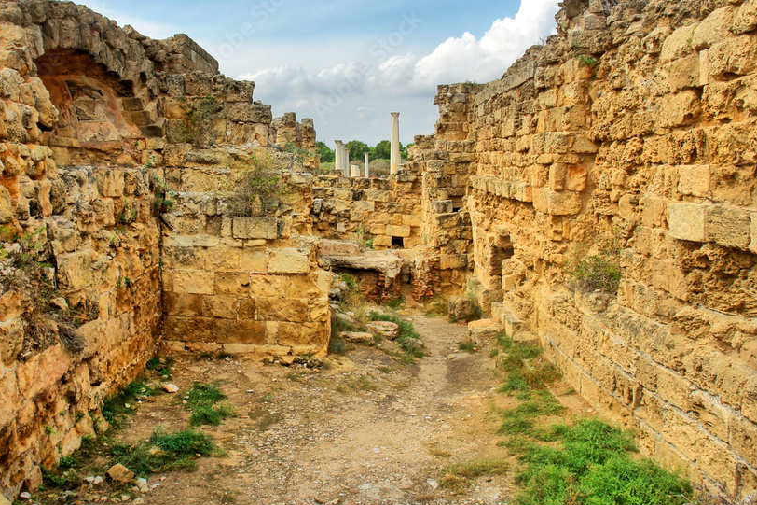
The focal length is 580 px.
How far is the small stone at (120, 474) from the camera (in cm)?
407.8
